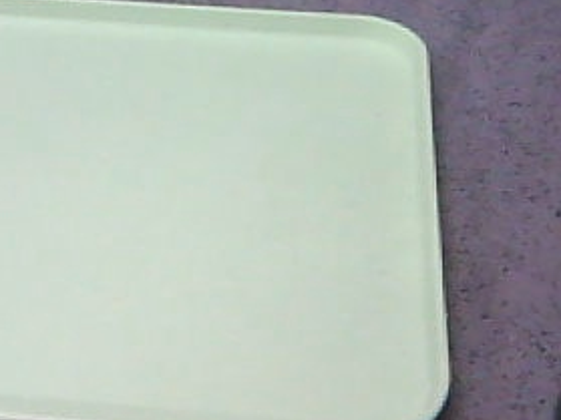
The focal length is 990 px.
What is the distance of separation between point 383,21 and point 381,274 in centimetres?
16.9

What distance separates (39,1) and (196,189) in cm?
16.1

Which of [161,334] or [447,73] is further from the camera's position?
[447,73]

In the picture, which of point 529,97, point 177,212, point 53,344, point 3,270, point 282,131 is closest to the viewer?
point 53,344

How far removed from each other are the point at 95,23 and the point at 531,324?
0.267 m

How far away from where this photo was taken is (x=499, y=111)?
0.461 meters

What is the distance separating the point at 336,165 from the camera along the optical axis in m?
0.421

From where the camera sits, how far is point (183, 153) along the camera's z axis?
0.421 meters

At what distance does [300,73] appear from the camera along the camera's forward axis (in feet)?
1.553

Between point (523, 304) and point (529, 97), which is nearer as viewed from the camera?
point (523, 304)

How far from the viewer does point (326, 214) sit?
39.7 cm

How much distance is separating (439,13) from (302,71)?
0.100 m

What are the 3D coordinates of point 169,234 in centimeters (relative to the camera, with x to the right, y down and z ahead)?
(-4.3, 0.9, 38.3)

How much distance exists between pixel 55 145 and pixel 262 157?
88mm

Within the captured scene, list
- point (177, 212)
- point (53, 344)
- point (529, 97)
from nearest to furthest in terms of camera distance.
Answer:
1. point (53, 344)
2. point (177, 212)
3. point (529, 97)

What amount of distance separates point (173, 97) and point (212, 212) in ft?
0.267

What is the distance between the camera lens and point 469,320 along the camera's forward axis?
35.8 cm

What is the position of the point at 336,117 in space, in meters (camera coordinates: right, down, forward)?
(0.025, -0.042, 0.447)

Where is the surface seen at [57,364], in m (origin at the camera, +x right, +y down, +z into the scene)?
(-0.075, 0.052, 0.331)

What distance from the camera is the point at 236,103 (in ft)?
1.482

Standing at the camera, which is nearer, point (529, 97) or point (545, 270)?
point (545, 270)

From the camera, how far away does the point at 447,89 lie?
1.556ft

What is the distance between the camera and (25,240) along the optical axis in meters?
0.376
